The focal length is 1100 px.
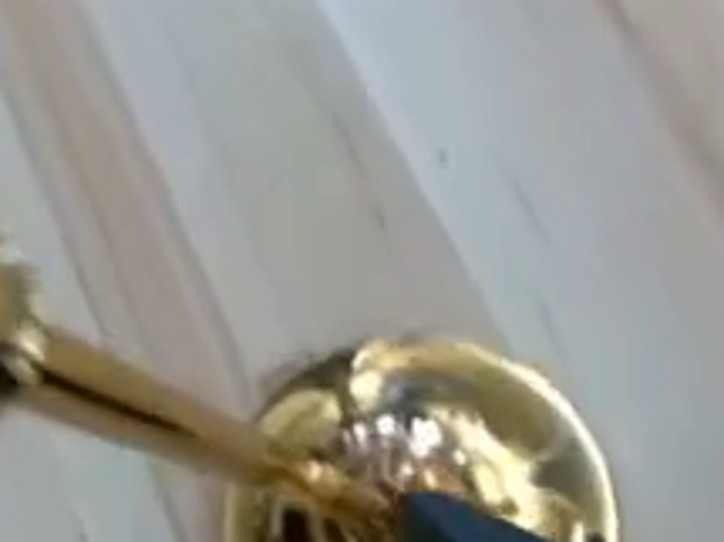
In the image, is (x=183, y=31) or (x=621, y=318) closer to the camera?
(x=621, y=318)

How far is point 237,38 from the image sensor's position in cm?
23.3

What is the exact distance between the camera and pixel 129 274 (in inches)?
8.81

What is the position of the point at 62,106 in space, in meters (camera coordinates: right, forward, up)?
(-0.066, 0.239, 0.037)

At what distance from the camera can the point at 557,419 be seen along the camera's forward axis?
0.197m

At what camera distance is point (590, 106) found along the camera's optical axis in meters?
0.212

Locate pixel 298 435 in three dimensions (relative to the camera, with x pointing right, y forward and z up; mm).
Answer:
(-12, 206, -31)

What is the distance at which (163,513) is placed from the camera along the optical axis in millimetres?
208

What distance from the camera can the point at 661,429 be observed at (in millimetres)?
194

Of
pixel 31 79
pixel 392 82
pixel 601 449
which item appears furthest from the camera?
pixel 31 79

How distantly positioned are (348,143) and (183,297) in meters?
0.044

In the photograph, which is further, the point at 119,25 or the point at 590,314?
the point at 119,25

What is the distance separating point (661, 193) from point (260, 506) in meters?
0.087

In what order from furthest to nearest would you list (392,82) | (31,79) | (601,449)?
(31,79) > (392,82) > (601,449)

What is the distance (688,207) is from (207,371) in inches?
3.50

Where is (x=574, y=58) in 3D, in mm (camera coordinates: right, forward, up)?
(36, 215, 38)

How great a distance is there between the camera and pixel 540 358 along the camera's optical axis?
0.201 m

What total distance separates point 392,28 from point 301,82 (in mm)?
20

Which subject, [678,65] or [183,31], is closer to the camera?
[678,65]

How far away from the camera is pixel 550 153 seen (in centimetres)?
21.2

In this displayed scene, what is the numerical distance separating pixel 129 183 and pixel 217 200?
2.0 cm

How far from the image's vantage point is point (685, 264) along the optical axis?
0.660 ft
